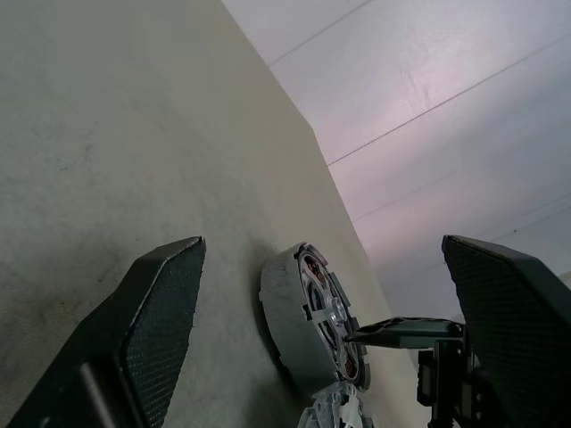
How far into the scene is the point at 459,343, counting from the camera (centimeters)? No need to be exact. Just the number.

23

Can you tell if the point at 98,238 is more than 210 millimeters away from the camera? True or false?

false

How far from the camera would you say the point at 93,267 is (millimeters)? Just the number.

109

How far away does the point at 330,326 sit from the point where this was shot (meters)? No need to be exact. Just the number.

0.20

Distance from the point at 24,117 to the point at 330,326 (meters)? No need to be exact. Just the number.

0.17

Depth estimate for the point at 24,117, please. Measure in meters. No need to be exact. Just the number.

0.11

